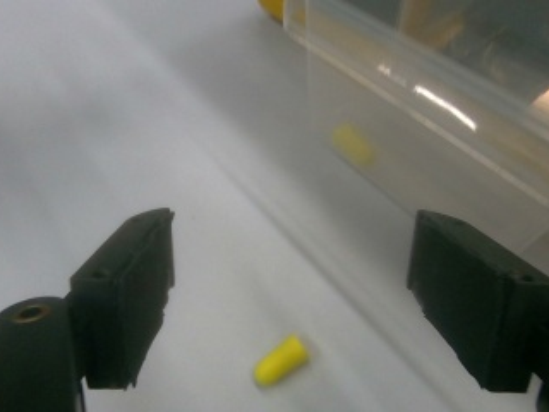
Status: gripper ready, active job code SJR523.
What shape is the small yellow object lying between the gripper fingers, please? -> It is shaped like a short cylinder.
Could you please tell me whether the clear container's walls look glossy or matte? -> They look glossy, with a bright streak of reflected light.
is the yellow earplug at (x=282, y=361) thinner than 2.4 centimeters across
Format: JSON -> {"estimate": true}
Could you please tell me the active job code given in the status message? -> SJR523
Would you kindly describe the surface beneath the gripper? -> It is a flat, pale whitish-grey surface.
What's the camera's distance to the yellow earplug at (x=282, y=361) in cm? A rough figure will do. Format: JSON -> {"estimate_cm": 16}
